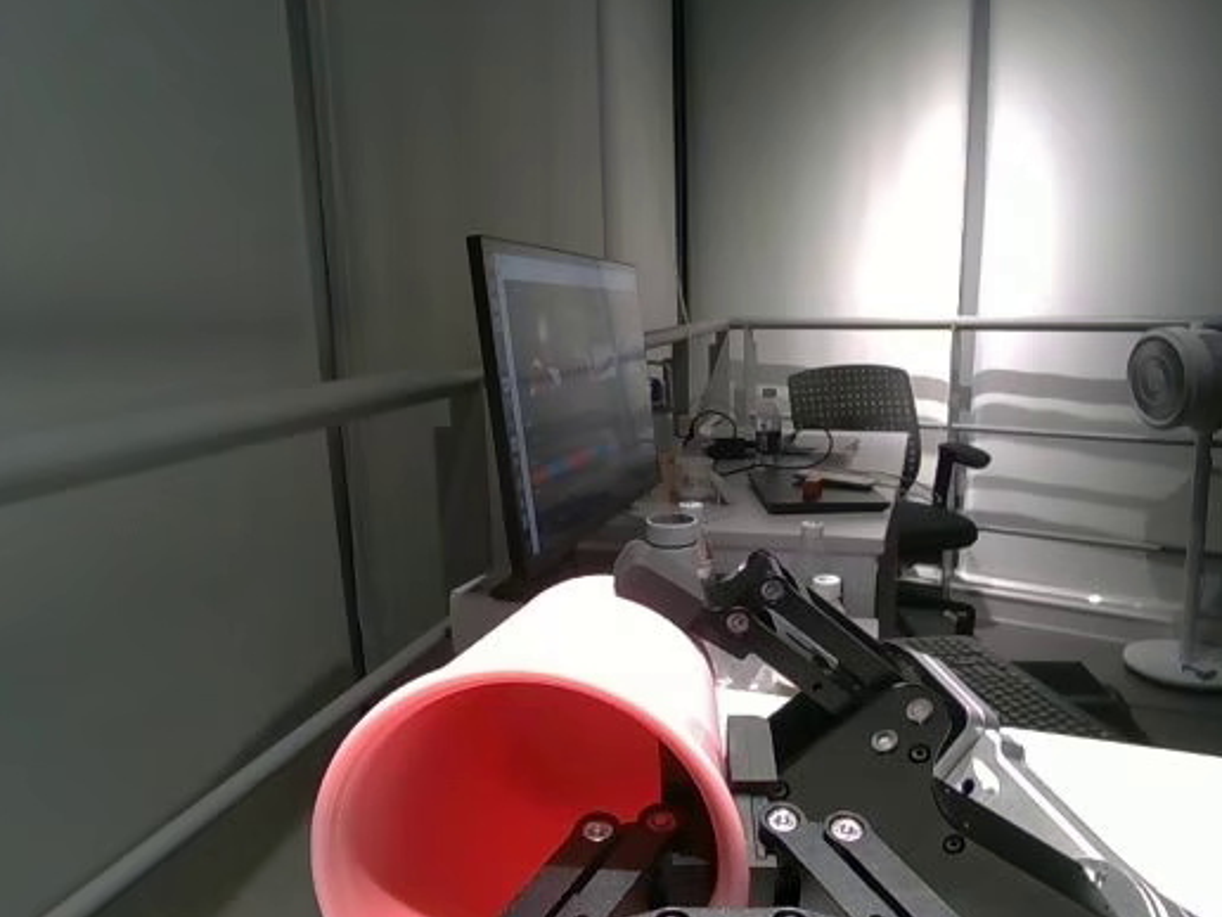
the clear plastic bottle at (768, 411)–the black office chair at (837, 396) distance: 0.36 metres
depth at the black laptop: 1.78 metres
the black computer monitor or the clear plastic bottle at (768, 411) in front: The black computer monitor
